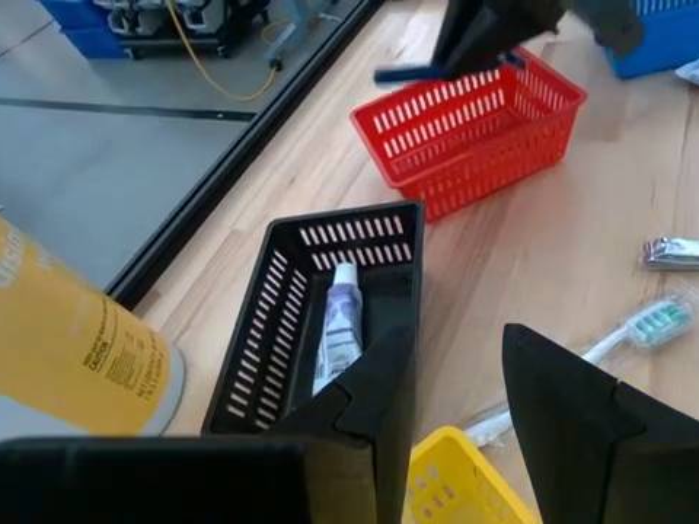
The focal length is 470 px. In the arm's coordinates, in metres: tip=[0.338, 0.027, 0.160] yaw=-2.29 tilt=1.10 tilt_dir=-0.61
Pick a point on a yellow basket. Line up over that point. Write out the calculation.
Yellow basket: at (459, 492)
Spot straight below the gripper: (502, 493)
Gap right in the picture ≈ -0.021 m
Gap up in the picture ≈ 0.011 m
Picture right, in the arm's axes = (cos(yaw), sin(yaw)) = (cos(-2.29), sin(-2.29)) = (-0.659, -0.752)
Picture up, in the arm's axes = (-sin(yaw), cos(yaw)) = (0.752, -0.659)
Move = gap right * picture right + gap up * picture up = -0.021 * (-0.659, -0.752) + 0.011 * (0.752, -0.659) = (0.022, 0.009) m
Goal = tip + move = (0.338, 0.027) + (0.022, 0.009) = (0.360, 0.036) m
Length of the move = sqrt(0.022^2 + 0.009^2) = 0.024 m
Lined up before moving (within 0.02 m)? 0.024 >= 0.02, so no
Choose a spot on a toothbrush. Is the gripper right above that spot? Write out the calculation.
Toothbrush: at (663, 320)
Spot straight below the gripper: (502, 493)
Gap right in the picture ≈ 0.097 m
Gap up in the picture ≈ 0.093 m
Picture right, in the arm's axes = (cos(yaw), sin(yaw)) = (cos(-2.29), sin(-2.29)) = (-0.659, -0.752)
Picture up, in the arm's axes = (-sin(yaw), cos(yaw)) = (0.752, -0.659)
Move = gap right * picture right + gap up * picture up = 0.097 * (-0.659, -0.752) + 0.093 * (0.752, -0.659) = (0.006, -0.134) m
Goal = tip + move = (0.338, 0.027) + (0.006, -0.134) = (0.344, -0.107) m
Length of the move = sqrt(0.006^2 + (-0.134)^2) = 0.134 m
Lined up (within 0.02 m)? 0.134 >= 0.02, so no
